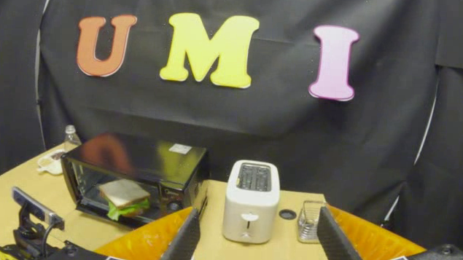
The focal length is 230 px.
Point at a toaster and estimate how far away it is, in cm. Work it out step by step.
Location: (251, 202)
Opposite edges: (225, 199), (278, 204)
Apparent span = √((278 − 225)² + (204 − 199)²) = 53 px
True span ≈ 11.0 cm
Depth = focal length × true span ÷ apparent span = 230 × 11.0 ÷ 53 = 47.7 cm
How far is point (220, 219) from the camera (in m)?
0.56
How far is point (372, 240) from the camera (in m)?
0.09
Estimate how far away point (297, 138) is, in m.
0.78
